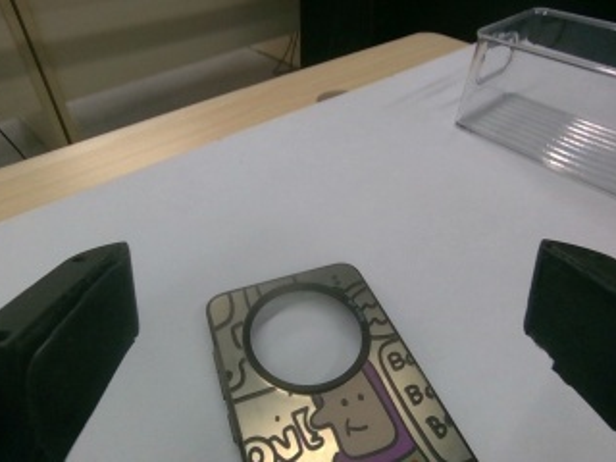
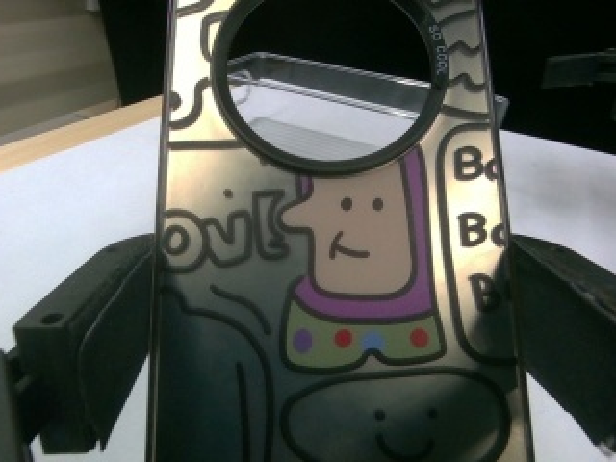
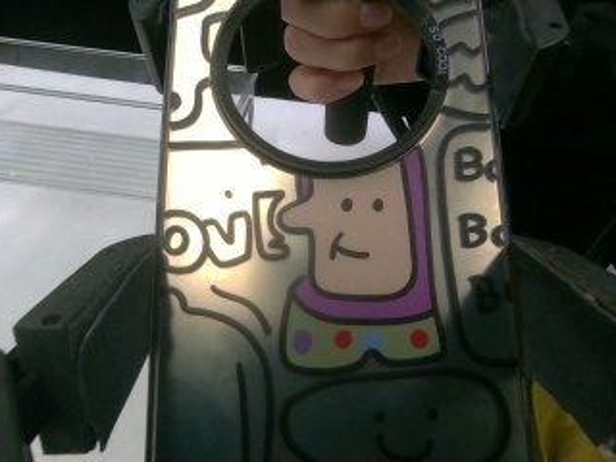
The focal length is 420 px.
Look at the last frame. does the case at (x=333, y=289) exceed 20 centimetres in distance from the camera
No.
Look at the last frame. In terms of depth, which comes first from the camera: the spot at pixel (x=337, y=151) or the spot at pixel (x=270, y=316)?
The spot at pixel (x=270, y=316).
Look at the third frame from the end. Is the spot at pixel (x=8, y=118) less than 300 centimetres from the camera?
Yes.
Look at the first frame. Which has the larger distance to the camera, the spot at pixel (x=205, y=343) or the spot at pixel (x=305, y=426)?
The spot at pixel (x=205, y=343).
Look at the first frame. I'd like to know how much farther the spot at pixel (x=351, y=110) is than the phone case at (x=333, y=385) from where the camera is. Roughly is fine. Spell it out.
Nineteen centimetres.
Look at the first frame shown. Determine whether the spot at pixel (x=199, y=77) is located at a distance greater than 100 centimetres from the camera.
Yes.
